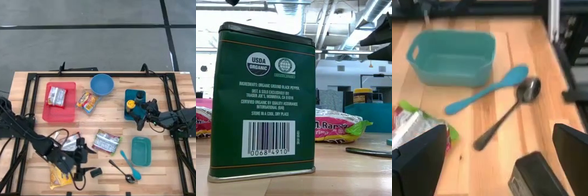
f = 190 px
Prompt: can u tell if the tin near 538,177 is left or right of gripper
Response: right

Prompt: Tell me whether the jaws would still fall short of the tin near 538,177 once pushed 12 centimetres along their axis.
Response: nope

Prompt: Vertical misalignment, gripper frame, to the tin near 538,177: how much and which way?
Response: 7.8 centimetres down

